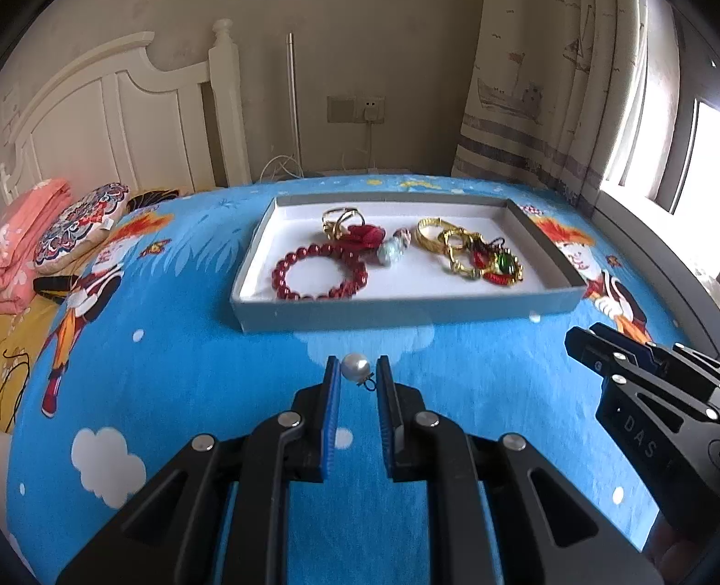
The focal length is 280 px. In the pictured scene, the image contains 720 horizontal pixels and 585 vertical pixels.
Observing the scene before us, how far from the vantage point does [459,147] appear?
0.635 m

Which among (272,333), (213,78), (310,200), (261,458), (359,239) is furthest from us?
(213,78)

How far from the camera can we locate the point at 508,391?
163 millimetres

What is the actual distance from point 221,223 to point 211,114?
641 millimetres

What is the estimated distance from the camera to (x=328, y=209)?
312 millimetres

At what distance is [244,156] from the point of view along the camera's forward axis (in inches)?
29.58

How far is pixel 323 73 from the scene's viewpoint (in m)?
0.651

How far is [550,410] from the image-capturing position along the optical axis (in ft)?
0.490

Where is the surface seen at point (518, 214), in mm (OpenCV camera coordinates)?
(193, -96, 297)

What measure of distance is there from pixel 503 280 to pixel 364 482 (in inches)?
7.88

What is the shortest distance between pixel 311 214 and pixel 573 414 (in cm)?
31.9

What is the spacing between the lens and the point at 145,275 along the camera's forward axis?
0.247 metres

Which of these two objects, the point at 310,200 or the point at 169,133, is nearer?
the point at 310,200

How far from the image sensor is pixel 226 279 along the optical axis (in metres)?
0.241

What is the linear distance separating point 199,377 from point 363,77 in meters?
0.873

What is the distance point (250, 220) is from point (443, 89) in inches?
30.94

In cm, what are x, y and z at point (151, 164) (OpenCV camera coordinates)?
(-70.5, -43.6, 69.7)

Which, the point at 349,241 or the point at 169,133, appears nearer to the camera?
the point at 349,241

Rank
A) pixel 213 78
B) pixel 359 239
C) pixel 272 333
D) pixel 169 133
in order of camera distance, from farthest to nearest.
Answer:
1. pixel 169 133
2. pixel 213 78
3. pixel 359 239
4. pixel 272 333

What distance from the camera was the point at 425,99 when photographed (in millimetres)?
726

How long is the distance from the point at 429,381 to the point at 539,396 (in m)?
0.082

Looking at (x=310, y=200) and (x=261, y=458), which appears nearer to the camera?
(x=261, y=458)

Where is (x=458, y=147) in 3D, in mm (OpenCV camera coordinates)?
(256, -378, 640)
